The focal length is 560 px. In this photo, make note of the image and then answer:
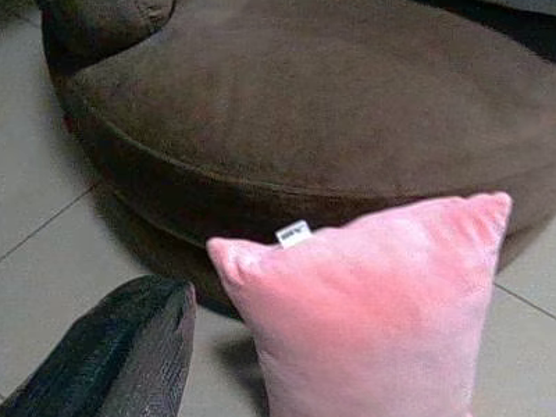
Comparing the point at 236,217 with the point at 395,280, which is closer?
the point at 395,280

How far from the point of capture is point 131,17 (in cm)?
61.7

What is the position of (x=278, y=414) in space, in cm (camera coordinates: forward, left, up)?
(61.5, 0.0, -22.9)

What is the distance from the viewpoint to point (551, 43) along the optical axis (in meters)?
0.601

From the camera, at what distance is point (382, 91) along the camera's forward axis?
1.842 ft

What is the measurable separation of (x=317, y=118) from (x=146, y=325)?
487 mm

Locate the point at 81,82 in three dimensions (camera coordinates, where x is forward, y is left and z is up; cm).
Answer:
(65.2, 21.4, 13.6)

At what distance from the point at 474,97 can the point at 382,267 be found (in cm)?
20.4

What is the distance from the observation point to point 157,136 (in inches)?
23.14

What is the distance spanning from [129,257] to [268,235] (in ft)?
1.265

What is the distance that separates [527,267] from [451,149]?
43.6 centimetres

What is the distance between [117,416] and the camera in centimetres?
7.0

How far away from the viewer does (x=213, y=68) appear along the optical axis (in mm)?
600

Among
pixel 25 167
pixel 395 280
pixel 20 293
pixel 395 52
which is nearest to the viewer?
pixel 395 280

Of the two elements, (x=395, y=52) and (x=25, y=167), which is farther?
(x=25, y=167)

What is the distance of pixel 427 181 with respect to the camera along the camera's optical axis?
1.796ft

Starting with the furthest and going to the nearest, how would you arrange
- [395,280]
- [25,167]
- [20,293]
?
1. [25,167]
2. [20,293]
3. [395,280]

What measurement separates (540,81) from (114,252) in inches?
26.24

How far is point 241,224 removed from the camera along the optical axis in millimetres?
607

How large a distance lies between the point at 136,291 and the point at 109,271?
33.33 inches

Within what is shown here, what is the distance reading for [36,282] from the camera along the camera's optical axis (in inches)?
35.24

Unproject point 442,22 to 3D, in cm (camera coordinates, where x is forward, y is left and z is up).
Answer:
(60.6, -17.7, 20.0)
